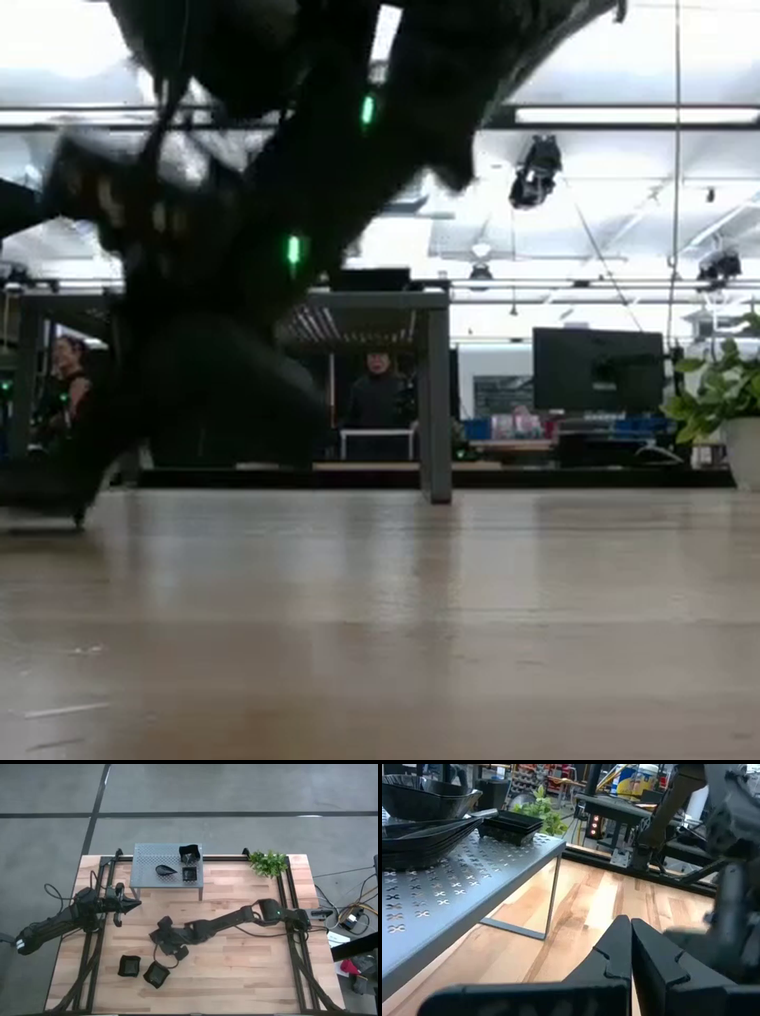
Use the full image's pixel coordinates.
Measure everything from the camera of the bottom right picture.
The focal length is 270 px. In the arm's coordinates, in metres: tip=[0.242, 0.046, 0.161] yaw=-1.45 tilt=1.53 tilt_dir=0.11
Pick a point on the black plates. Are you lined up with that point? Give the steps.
Black plates: pixel (412, 838)
Going straight down, the gripper lands at: (610, 1000)
Offset right in the image: about -0.147 m
Offset up in the image: about 0.086 m
Image right, in the arm's axes = (cos(yaw), sin(yaw)) = (cos(-1.45), sin(-1.45)) = (0.121, -0.993)
Image up, in the arm's axes = (-sin(yaw), cos(yaw)) = (0.993, 0.121)
Move = offset right * image right + offset up * image up = -0.147 * (0.121, -0.993) + 0.086 * (0.993, 0.121) = (0.068, 0.156) m
New position = tip + move = (0.242, 0.046) + (0.068, 0.156) = (0.310, 0.202) m
Distance to move = sqrt(0.068^2 + 0.156^2) = 0.170 m
Lined up (within 0.02 m)? 0.170 >= 0.02, so no
